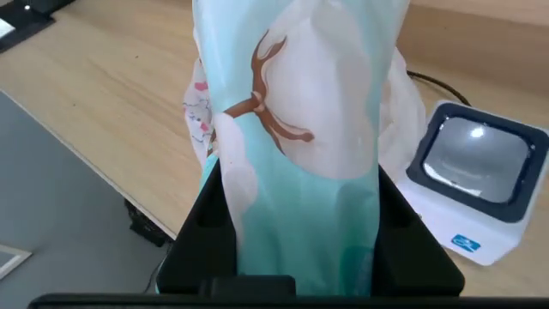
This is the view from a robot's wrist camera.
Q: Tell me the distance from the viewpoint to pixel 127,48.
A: Somewhere near 0.575 m.
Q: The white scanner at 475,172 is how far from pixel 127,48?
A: Estimated: 0.623 m.
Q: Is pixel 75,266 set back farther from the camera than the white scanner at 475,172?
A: Yes.
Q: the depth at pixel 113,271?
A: Roughly 1.266 m from the viewpoint.
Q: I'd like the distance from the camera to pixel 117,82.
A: 0.508 m.
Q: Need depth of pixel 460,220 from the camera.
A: Maybe 0.213 m.
